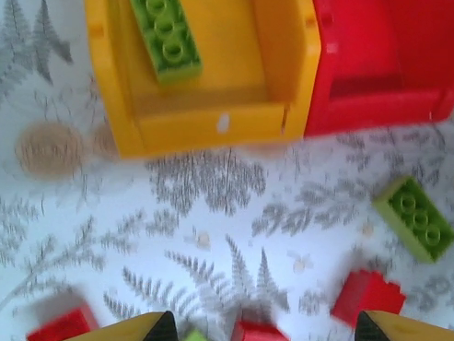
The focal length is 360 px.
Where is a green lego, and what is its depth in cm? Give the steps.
Location: (404, 205)
Edges: (388, 186), (443, 252)
Size in the image = sqrt((443 - 388)**2 + (252 - 186)**2) = 86 px
True size ~ 6.7 cm
Distance from the camera = focal length * true size / size in the image = 360 * 6.7 / 86 = 28.0 cm
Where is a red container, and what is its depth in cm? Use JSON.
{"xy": [406, 37], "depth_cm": 29.0}
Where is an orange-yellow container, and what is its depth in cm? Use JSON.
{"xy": [252, 23], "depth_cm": 27.3}
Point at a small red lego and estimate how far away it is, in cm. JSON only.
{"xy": [365, 290], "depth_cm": 24.6}
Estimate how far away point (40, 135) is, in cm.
23.3
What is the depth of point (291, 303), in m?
0.263
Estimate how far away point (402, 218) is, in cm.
27.4
